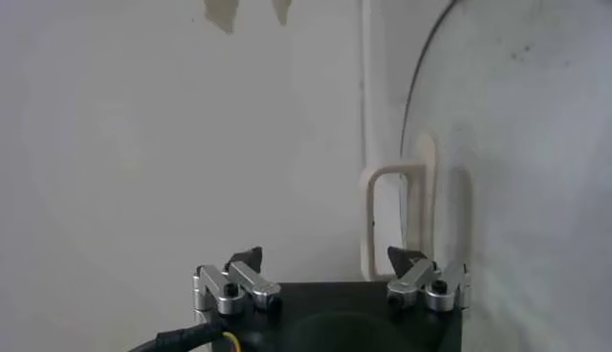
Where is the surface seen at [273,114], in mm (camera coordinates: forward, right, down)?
(622, -69, -128)

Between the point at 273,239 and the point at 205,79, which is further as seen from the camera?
the point at 273,239

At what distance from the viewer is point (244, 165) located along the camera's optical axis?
25.32 inches

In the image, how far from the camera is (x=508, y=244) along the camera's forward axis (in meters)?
0.176

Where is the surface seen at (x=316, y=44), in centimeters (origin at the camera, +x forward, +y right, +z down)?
(59.6, 1.5, -25.6)

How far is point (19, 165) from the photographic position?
651 mm

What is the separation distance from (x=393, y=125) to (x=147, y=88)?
496 mm

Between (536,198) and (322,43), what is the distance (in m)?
0.525

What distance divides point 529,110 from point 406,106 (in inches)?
7.35

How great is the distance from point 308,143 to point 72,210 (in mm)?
529

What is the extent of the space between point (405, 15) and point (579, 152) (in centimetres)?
25.7

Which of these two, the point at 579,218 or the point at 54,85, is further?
the point at 54,85

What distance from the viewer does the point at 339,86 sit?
0.608 metres

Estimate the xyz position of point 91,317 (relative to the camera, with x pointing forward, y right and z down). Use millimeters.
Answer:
(718, -503, 318)

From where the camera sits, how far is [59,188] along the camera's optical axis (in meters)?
0.661

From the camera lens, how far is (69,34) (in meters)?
0.605

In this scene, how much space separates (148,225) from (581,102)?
725 millimetres

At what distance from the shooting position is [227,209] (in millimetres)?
661

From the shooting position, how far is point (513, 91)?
0.539ft

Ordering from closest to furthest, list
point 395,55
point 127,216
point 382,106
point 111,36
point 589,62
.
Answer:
point 589,62 → point 395,55 → point 382,106 → point 111,36 → point 127,216

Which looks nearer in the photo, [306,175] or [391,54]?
[391,54]

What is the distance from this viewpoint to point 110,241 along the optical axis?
2.239 ft

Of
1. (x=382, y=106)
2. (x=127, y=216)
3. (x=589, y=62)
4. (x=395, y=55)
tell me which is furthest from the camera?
(x=127, y=216)
